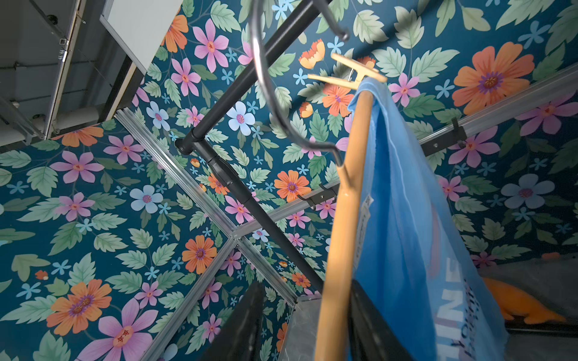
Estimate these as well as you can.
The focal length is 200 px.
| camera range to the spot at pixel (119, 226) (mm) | 559 |
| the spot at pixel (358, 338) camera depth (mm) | 66 |
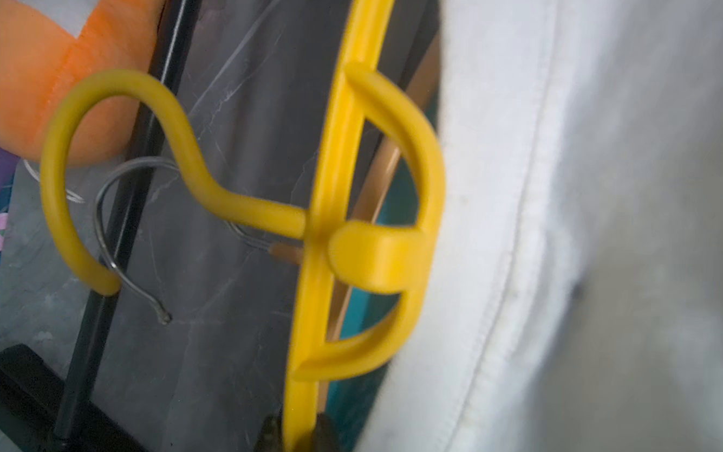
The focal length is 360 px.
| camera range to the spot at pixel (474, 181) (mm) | 82 |
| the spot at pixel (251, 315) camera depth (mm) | 229 |
